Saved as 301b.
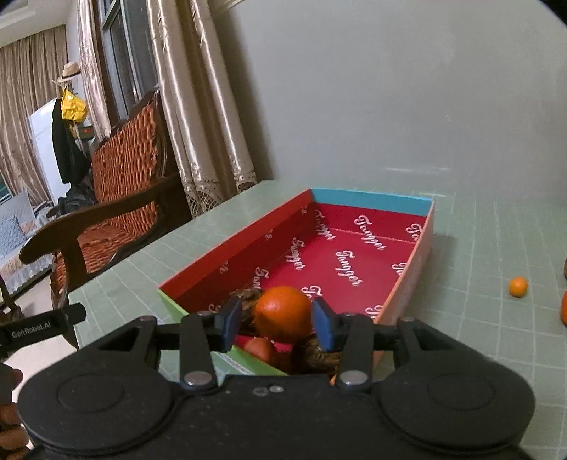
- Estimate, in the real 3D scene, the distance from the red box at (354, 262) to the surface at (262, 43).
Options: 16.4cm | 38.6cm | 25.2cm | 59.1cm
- 59.1cm
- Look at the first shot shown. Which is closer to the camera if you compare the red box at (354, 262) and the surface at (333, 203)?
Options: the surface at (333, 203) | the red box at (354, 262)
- the red box at (354, 262)
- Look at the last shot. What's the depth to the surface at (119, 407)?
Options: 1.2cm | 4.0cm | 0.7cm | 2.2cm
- 4.0cm
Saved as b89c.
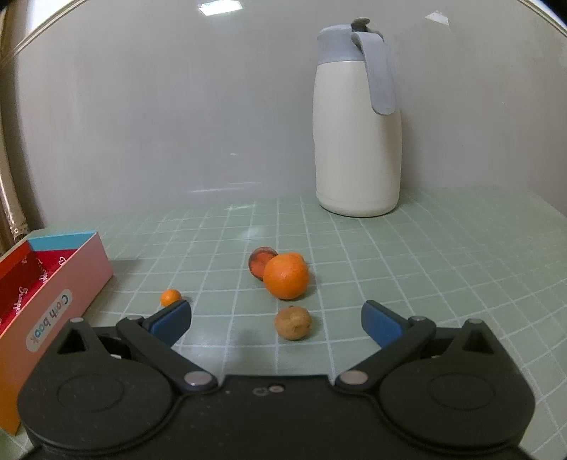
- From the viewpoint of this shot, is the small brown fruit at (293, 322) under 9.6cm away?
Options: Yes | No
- No
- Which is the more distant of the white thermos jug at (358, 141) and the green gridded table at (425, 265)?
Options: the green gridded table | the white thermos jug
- the white thermos jug
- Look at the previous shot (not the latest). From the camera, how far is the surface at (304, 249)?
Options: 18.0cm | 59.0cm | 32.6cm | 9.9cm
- 32.6cm
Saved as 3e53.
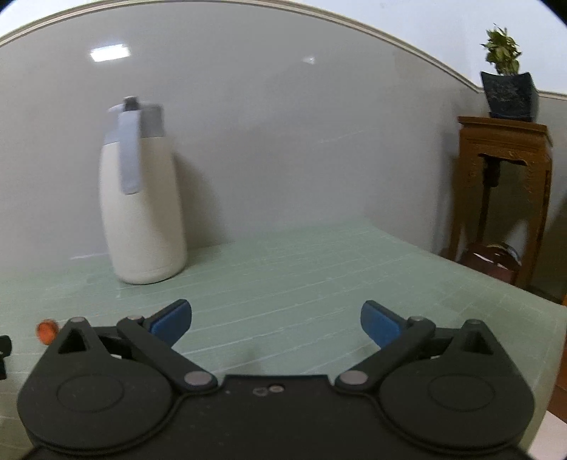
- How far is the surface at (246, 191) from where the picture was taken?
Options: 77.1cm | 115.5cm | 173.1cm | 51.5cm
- 51.5cm
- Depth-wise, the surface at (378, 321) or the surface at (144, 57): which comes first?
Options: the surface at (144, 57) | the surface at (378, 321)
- the surface at (378, 321)
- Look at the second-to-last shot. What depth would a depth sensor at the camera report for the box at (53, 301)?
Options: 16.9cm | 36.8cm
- 16.9cm
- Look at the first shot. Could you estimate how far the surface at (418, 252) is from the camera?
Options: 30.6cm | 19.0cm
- 19.0cm
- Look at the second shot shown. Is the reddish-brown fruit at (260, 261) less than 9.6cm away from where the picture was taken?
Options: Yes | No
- No
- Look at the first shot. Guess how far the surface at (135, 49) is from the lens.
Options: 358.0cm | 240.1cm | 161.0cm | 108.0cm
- 108.0cm
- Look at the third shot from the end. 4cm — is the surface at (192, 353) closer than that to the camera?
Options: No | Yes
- No
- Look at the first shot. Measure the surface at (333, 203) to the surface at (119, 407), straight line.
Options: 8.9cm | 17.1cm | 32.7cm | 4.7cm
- 32.7cm
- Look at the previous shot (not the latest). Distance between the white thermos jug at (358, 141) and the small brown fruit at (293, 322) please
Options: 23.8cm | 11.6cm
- 23.8cm
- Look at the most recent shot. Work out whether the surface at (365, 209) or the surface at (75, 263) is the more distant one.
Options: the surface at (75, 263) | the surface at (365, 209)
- the surface at (365, 209)
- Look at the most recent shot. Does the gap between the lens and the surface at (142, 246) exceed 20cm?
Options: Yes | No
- Yes
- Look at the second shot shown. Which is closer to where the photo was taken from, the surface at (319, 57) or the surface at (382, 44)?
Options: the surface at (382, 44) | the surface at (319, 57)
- the surface at (382, 44)
